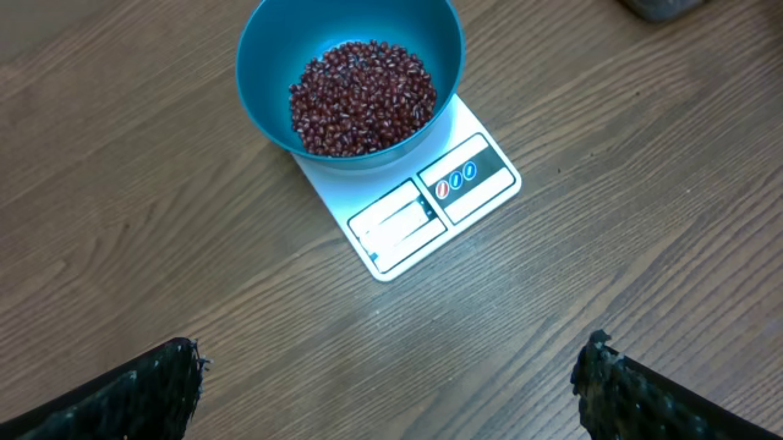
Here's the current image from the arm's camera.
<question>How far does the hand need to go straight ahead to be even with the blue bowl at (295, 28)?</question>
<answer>roughly 11.8 in</answer>
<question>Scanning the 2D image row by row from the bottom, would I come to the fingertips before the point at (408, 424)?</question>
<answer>no</answer>
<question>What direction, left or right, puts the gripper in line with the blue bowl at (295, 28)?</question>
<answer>left</answer>
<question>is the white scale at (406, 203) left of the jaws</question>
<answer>no</answer>
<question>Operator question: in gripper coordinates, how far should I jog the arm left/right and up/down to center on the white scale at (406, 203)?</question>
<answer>right by 0.5 in and down by 2.6 in</answer>
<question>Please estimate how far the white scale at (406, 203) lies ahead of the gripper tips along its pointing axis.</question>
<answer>roughly 9.6 in</answer>
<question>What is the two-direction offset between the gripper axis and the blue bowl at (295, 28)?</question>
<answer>left by 3.2 in and up by 2.8 in</answer>
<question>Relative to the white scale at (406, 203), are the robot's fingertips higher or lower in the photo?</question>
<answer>lower</answer>
